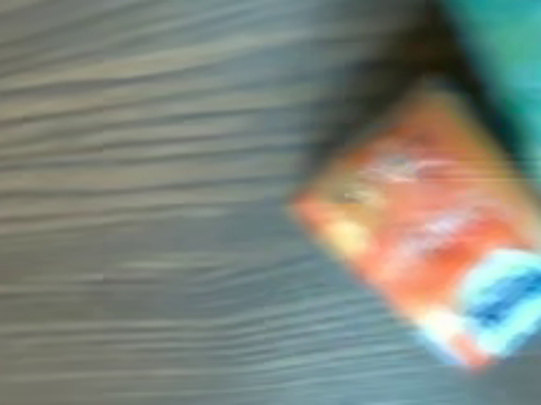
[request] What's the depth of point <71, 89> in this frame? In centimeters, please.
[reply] 24.6 centimeters
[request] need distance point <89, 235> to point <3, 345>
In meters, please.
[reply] 0.061 meters
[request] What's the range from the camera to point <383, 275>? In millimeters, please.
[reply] 227 millimeters
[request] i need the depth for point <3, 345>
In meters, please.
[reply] 0.294 meters
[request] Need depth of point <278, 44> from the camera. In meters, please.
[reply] 0.230 meters
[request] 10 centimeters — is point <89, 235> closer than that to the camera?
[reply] No
